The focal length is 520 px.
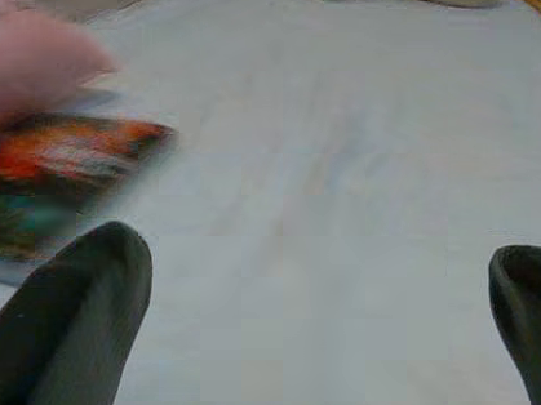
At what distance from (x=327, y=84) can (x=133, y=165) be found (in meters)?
0.313

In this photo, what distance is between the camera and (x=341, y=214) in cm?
40.7

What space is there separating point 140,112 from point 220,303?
0.962ft

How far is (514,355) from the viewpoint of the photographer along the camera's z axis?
0.095 metres

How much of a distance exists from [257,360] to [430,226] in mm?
184

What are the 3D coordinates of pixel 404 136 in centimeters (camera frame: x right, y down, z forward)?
(13.7, -6.8, 53.7)

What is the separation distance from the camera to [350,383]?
0.279 meters

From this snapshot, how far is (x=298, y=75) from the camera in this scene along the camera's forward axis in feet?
2.227

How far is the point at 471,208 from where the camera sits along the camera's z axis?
1.395 feet

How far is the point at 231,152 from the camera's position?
0.482m

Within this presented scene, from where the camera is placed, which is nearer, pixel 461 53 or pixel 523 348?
pixel 523 348

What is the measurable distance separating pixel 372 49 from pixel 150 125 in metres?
0.449

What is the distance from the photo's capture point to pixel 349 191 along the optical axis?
0.436 meters

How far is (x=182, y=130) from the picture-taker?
516 mm

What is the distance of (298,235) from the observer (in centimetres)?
38.1

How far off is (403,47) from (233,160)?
0.477 metres

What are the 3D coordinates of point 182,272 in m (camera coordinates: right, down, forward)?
(-0.057, 0.046, 0.342)

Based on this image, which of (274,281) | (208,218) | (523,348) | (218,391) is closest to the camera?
(523,348)

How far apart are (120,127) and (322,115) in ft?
0.701

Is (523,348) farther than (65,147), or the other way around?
(65,147)

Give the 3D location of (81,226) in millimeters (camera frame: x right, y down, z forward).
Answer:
(-126, 16, 354)

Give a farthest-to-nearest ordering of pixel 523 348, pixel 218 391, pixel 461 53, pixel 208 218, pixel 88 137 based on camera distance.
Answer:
pixel 461 53, pixel 88 137, pixel 208 218, pixel 218 391, pixel 523 348

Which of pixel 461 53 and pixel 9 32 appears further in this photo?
pixel 461 53
